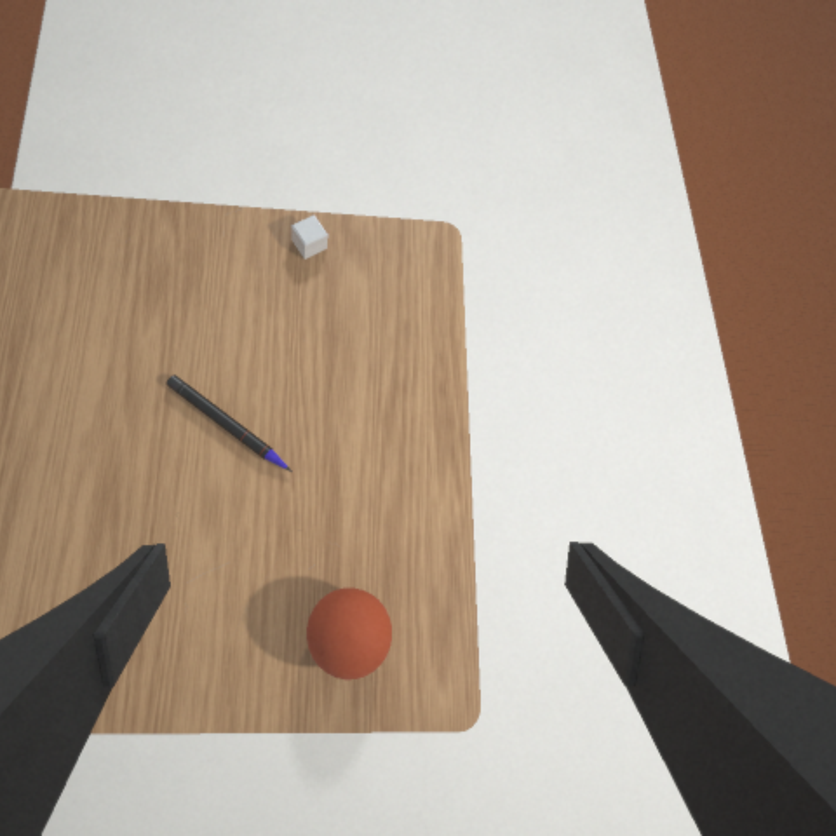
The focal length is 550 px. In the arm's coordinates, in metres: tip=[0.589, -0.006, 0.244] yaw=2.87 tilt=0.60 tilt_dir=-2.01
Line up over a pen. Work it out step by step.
Pen: pixel (225, 420)
Where the gripper would land if it went straight down: (320, 572)
Gap right in the picture ≈ -0.073 m
Gap up in the picture ≈ 0.110 m
Picture right, in the arm's axes = (cos(yaw), sin(yaw)) = (cos(2.87), sin(2.87)) = (-0.963, 0.268)
Picture up, in the arm's axes = (-sin(yaw), cos(yaw)) = (-0.268, -0.963)
Move = gap right * picture right + gap up * picture up = -0.073 * (-0.963, 0.268) + 0.110 * (-0.268, -0.963) = (0.041, -0.125) m
Target = tip + move = (0.589, -0.006) + (0.041, -0.125) = (0.630, -0.131) m
Length of the move = sqrt(0.041^2 + (-0.125)^2) = 0.132 m
Lined up to begin with (within 0.02 m)? 0.132 >= 0.02, so no
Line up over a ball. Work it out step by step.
Ball: pixel (349, 633)
Where the gripper would land if it went straight down: (320, 572)
Gap right in the picture ≈ 0.016 m
Gap up in the picture ≈ -0.036 m
Picture right, in the arm's axes = (cos(yaw), sin(yaw)) = (cos(2.87), sin(2.87)) = (-0.963, 0.268)
Picture up, in the arm's axes = (-sin(yaw), cos(yaw)) = (-0.268, -0.963)
Move = gap right * picture right + gap up * picture up = 0.016 * (-0.963, 0.268) + (-0.036) * (-0.268, -0.963) = (-0.006, 0.039) m
Target = tip + move = (0.589, -0.006) + (-0.006, 0.039) = (0.583, 0.033) m
Length of the move = sqrt((-0.006)^2 + 0.039^2) = 0.039 m
Lined up to begin with (within 0.02 m)? 0.039 >= 0.02, so no
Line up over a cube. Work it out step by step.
Cube: pixel (309, 237)
Where the gripper would land if it went straight down: (320, 572)
Gap right in the picture ≈ -0.014 m
Gap up in the picture ≈ 0.265 m
Picture right, in the arm's axes = (cos(yaw), sin(yaw)) = (cos(2.87), sin(2.87)) = (-0.963, 0.268)
Picture up, in the arm's axes = (-sin(yaw), cos(yaw)) = (-0.268, -0.963)
Move = gap right * picture right + gap up * picture up = -0.014 * (-0.963, 0.268) + 0.265 * (-0.268, -0.963) = (-0.058, -0.259) m
Target = tip + move = (0.589, -0.006) + (-0.058, -0.259) = (0.531, -0.265) m
Length of the move = sqrt((-0.058)^2 + (-0.259)^2) = 0.265 m
Lined up to begin with (within 0.02 m)? 0.265 >= 0.02, so no
